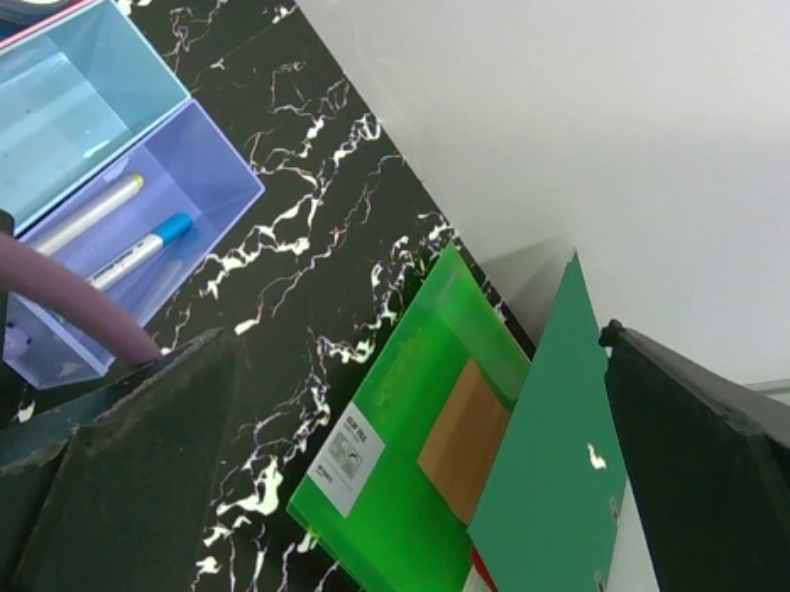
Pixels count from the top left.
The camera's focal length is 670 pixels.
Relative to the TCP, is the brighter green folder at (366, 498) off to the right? no
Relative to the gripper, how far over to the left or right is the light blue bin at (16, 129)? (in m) left 0.242
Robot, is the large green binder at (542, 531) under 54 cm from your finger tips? yes
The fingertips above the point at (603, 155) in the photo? no
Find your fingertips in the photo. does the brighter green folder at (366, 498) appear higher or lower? lower
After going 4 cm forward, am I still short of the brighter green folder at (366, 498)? yes
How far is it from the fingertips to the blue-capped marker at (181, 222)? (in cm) 35.2
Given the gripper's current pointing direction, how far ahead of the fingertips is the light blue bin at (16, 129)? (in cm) 23.3
